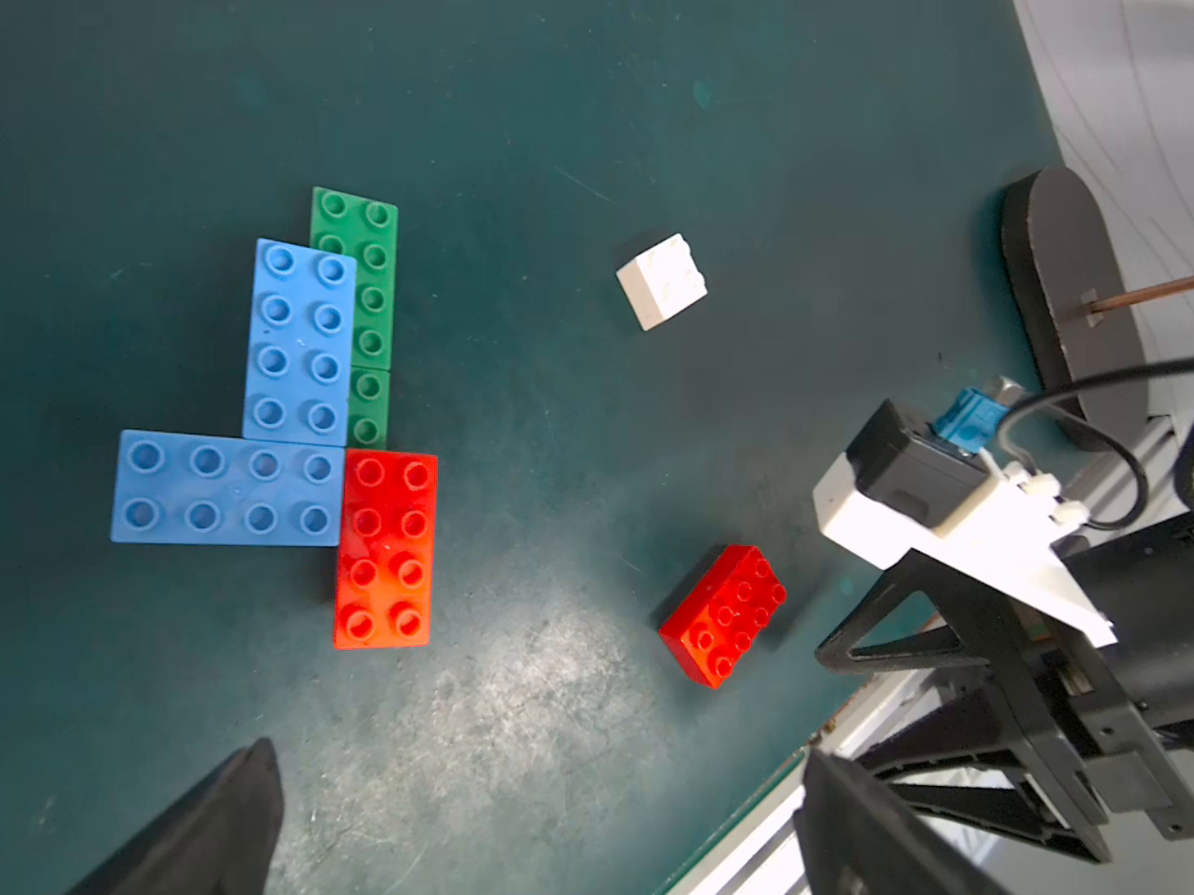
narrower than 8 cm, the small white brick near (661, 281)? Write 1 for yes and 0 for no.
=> 1
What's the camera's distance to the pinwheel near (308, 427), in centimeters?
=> Its depth is about 18.0 cm.
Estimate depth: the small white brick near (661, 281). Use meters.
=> Roughly 0.268 m.
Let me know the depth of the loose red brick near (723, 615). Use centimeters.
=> It's about 26.8 cm away.
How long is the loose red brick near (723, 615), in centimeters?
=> Somewhere around 6.6 cm.
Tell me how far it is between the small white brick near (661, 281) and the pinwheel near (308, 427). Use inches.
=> roughly 7.0 in
